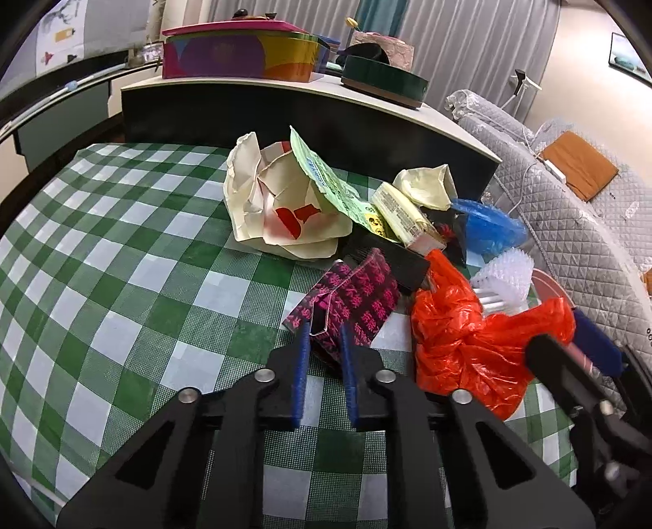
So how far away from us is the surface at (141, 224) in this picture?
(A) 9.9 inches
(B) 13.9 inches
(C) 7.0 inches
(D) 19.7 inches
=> C
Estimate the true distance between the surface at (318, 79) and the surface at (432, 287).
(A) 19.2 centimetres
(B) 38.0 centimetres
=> B
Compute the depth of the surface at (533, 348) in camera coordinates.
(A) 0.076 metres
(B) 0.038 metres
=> A
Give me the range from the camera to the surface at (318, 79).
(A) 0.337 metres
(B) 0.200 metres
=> A
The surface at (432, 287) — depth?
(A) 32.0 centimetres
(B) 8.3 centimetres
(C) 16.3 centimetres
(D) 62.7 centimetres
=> C
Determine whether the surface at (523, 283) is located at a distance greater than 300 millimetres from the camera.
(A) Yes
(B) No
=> B
